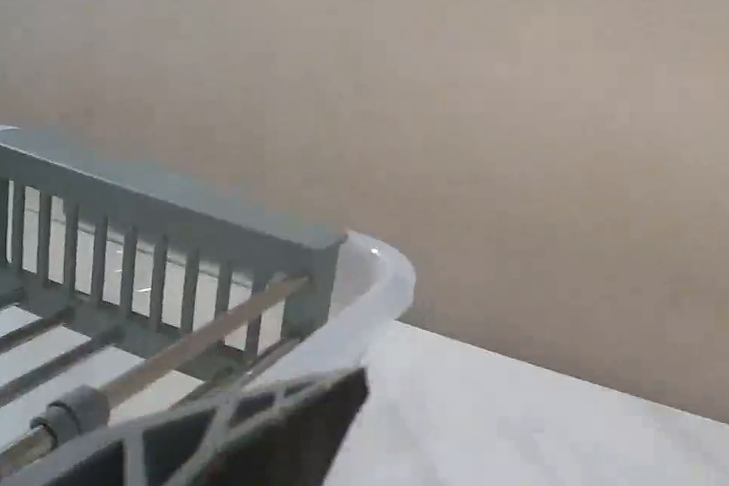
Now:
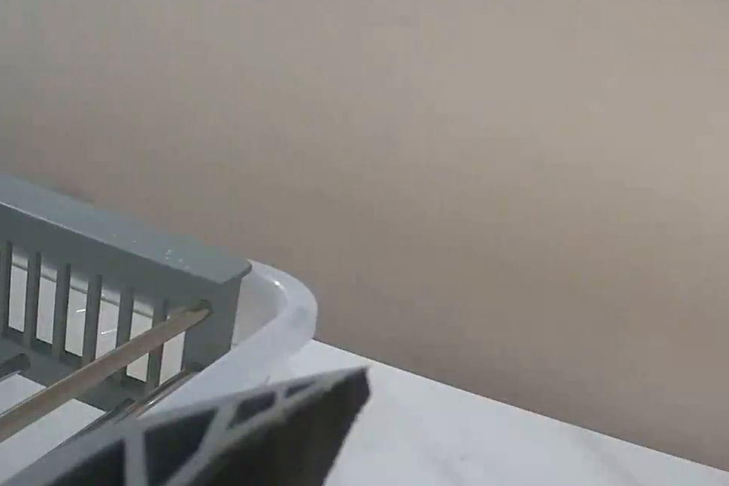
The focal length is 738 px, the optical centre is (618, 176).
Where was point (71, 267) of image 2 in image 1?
[168, 240]
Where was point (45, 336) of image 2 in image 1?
[141, 308]
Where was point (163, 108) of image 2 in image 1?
[228, 95]
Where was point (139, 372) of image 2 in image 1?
[238, 342]
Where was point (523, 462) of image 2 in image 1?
[596, 434]
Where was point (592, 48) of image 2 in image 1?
[651, 24]
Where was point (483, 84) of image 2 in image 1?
[543, 63]
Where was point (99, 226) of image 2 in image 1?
[196, 197]
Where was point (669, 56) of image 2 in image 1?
out of view
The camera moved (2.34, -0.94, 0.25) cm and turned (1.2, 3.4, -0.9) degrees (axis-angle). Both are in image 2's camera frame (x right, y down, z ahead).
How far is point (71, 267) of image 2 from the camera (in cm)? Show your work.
Same point in image 1: (168, 240)
Lens distortion: too large to triangulate
Depth by eye ≈ 33.5 cm
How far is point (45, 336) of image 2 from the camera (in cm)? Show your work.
Same point in image 1: (141, 308)
Lens distortion: too large to triangulate
Depth by eye ≈ 35.0 cm
